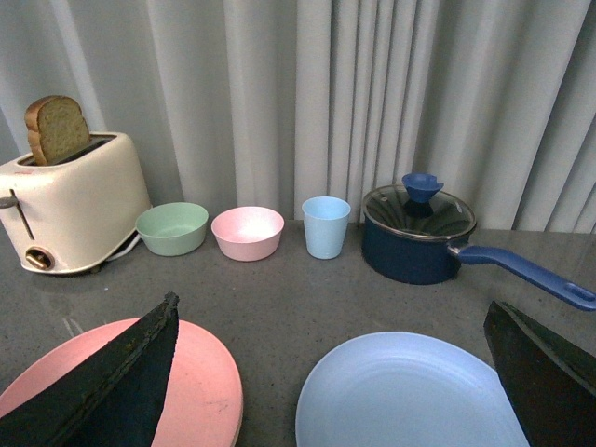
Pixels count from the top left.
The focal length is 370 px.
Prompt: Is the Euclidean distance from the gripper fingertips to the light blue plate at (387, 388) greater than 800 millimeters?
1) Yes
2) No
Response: 2

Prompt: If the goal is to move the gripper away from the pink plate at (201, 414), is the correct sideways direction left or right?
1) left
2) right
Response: 2

